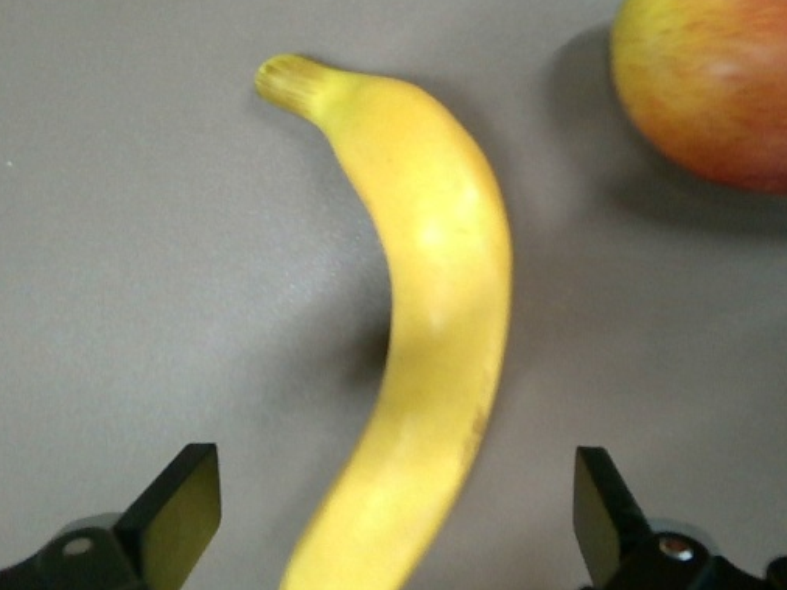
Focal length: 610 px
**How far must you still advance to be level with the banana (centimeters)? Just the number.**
1.3

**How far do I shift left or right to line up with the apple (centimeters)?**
9.0 to the right

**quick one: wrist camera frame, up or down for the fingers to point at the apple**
up

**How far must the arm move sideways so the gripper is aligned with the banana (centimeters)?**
0.7 to the right

